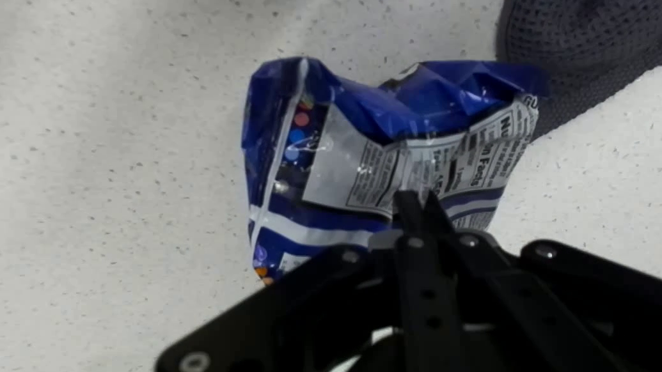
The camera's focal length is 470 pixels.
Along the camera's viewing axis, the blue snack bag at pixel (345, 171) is 16.6 cm out.
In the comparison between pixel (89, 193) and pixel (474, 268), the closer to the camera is pixel (474, 268).
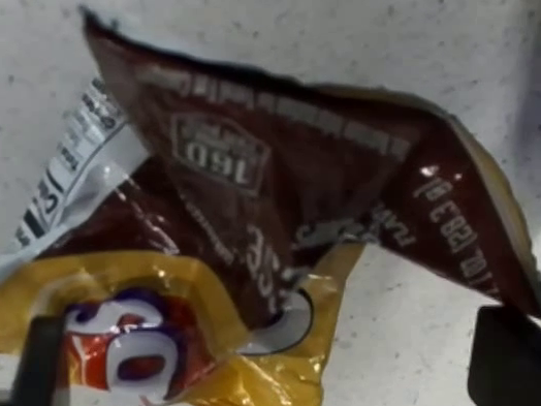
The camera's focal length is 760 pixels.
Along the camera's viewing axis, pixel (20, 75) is 15.8 cm out.
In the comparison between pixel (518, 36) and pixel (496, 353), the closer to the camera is pixel (496, 353).
